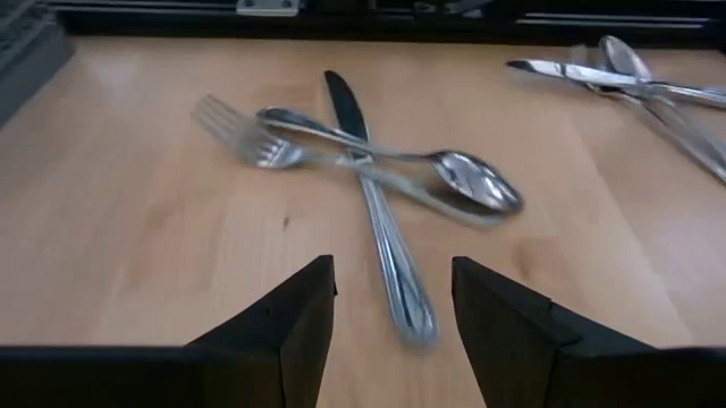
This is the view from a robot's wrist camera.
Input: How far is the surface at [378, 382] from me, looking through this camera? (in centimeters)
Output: Maybe 15.6 centimeters.
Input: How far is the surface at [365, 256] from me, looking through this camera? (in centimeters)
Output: Maybe 19.3 centimeters.
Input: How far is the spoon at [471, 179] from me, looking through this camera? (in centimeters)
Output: Maybe 22.1 centimeters.
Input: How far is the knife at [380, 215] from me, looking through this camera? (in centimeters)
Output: Maybe 20.6 centimeters.
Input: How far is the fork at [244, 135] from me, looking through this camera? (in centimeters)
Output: Maybe 24.2 centimeters.
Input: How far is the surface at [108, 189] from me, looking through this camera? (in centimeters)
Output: Maybe 21.2 centimeters.
